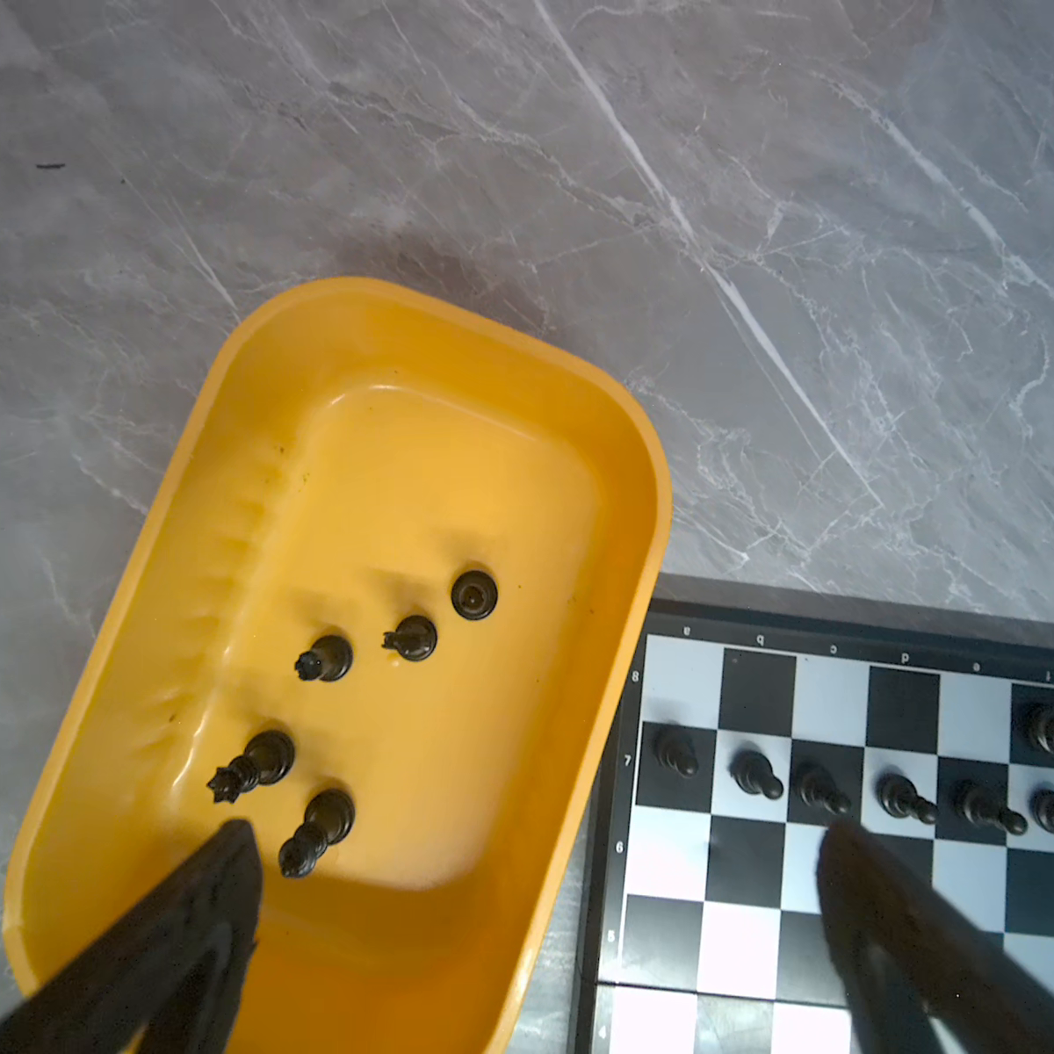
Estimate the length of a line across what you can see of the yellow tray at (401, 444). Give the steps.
Real size ≈ 16.3 cm
Opposite edges: (110, 606), (596, 763)
Size in pixels = sqrt((596 - 110)^2 + (763 - 606)^2) = 511 px
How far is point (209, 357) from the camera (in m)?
0.27
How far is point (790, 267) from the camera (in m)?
0.29
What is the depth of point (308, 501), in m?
0.26
